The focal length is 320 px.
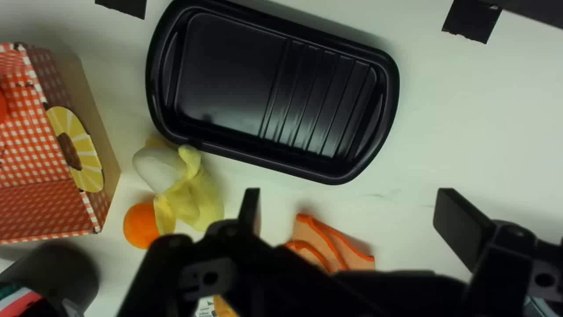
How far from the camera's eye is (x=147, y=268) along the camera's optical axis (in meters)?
0.096

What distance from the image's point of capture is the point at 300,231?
0.416 metres

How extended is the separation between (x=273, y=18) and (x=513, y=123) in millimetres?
292

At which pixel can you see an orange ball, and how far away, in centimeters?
(139, 226), 38.4 centimeters

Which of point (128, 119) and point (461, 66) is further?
point (128, 119)

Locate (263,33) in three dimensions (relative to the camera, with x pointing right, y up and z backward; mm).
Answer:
(-19, 127, -324)

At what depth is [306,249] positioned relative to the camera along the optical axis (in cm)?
42.3

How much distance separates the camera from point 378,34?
0.329 m

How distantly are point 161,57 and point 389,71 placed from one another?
229 millimetres

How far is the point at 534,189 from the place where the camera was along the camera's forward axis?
1.315 ft

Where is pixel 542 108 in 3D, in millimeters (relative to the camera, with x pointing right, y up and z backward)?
(289, 56, -359)

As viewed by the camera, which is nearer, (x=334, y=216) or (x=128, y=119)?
(x=128, y=119)

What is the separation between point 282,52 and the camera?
332 millimetres

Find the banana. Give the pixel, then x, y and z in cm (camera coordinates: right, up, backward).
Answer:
(193, 200), at (-9.6, -4.5, -35.0)

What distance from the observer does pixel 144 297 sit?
0.279ft

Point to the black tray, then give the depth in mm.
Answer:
(228, 75), 343 mm

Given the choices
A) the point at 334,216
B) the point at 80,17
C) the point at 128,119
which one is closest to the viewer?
the point at 80,17

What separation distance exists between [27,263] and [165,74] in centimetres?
29.6

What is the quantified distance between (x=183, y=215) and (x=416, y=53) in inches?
11.74

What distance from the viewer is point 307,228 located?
0.410m
